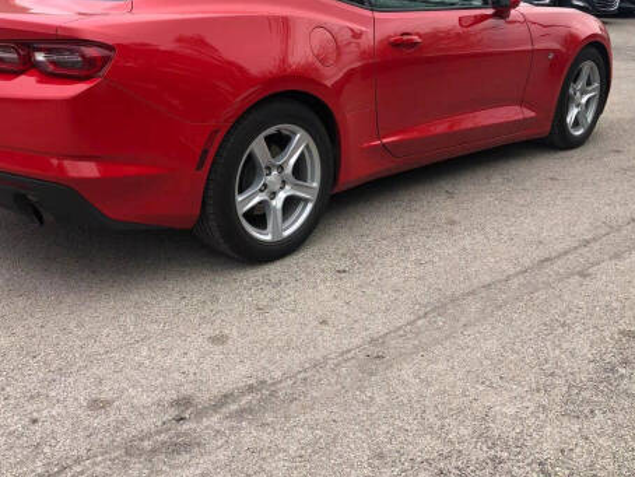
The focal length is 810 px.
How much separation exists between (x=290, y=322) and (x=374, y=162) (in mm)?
1258

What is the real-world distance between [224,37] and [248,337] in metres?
1.22

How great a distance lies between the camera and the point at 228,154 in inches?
132

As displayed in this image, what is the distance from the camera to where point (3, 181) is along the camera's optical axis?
3109 mm

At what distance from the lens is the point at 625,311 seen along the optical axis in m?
3.30

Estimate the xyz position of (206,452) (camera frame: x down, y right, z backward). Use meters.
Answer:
(0.62, -0.32, -2.37)

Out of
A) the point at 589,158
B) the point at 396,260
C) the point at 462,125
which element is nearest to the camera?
the point at 396,260

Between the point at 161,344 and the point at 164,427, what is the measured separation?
1.76 ft

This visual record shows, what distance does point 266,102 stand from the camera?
3466mm

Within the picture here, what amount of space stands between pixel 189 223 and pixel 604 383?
1.72 metres

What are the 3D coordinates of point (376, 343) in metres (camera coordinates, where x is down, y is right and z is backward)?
(0.38, 0.22, -3.01)

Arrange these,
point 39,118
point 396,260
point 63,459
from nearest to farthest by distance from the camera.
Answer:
point 63,459
point 39,118
point 396,260

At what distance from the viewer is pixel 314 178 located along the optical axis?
3799mm

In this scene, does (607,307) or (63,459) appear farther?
(607,307)

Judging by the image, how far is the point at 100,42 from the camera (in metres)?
2.90

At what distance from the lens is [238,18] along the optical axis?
3.34m

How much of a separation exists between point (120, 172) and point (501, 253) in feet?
6.04

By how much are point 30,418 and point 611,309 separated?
7.34 ft

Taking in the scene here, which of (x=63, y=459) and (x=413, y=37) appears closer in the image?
(x=63, y=459)

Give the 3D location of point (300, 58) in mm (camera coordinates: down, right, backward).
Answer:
(-795, -77, -3536)

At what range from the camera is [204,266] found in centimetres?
368

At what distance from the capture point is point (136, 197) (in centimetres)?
316

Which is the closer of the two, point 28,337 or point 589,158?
point 28,337
